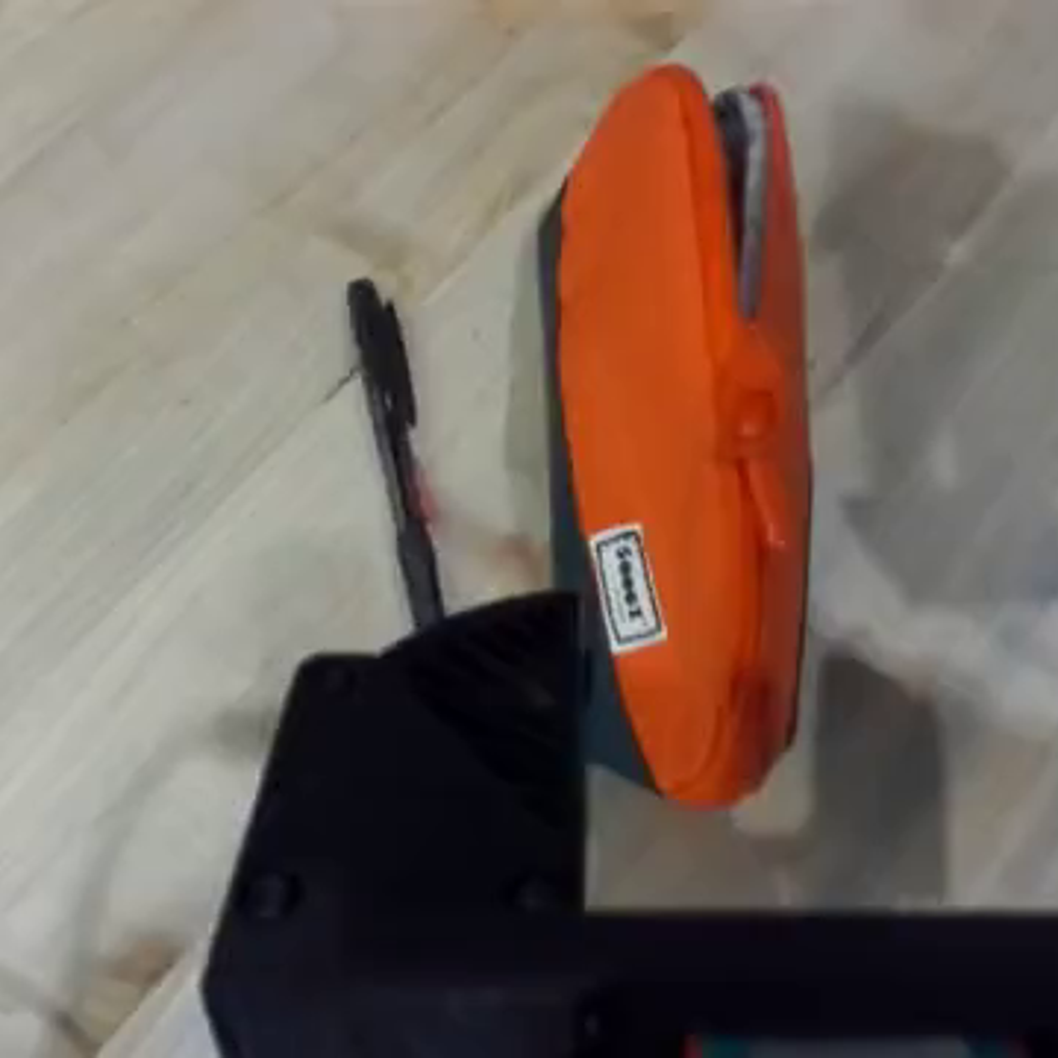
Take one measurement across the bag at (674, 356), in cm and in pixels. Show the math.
Real size ≈ 22.6 cm
Edge pixels: (661, 65), (696, 805)
Size in pixels = √((696 − 661)² + (805 − 65)²) = 741 px
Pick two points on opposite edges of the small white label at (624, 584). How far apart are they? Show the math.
Real size ≈ 3.7 cm
Edge pixels: (612, 526), (638, 647)
Size in pixels = √((638 − 612)² + (647 − 526)²) = 124 px
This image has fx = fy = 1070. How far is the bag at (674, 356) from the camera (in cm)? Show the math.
Distance from the camera = focal length × real size / size in pixels = 1070 × 22.6 / 741 = 32.6 cm
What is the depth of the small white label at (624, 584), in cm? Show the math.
Distance from the camera = focal length × real size / size in pixels = 1070 × 3.7 / 124 = 31.9 cm
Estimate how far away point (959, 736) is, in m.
0.375
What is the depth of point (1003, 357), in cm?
41.6
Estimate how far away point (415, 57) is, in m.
0.412
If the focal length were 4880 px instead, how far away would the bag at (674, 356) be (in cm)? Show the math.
Distance from the camera = focal length × real size / size in pixels = 4880 × 22.6 / 741 = 148.8 cm
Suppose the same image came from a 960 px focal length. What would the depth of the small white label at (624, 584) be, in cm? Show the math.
Distance from the camera = focal length × real size / size in pixels = 960 × 3.7 / 124 = 28.6 cm
